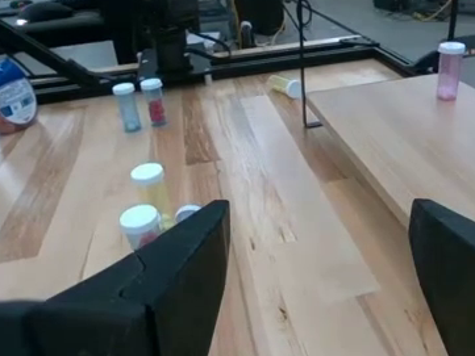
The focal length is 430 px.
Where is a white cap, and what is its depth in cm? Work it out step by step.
Location: (148, 175)
Opposite edges: (130, 177), (163, 171)
Size in pixels = sqrt((163 - 130)^2 + (177 - 171)^2) = 34 px
True size ≈ 2.7 cm
Distance = focal length * true size / size in pixels = 430 * 2.7 / 34 = 34.1 cm
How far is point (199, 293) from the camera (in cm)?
7.9
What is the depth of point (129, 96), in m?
0.573
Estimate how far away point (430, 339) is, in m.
0.264
